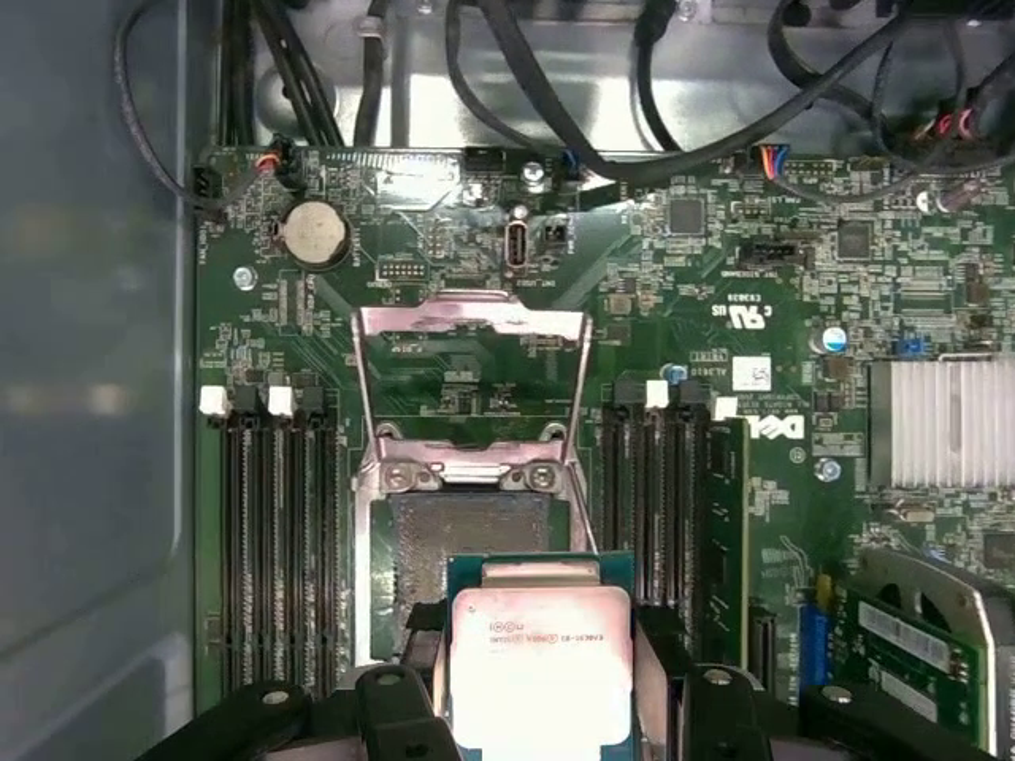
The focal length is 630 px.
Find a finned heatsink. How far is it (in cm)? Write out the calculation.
Position in the image: (942, 416)
Edges: (942, 362), (942, 485)
Apparent size = 485 − 362 = 123 px
Real size ≈ 4.1 cm
Distance from the camera = focal length × real size / apparent size = 630 × 4.1 / 123 = 21.0 cm
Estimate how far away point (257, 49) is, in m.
0.226
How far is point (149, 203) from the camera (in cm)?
18.5
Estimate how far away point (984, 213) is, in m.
0.218
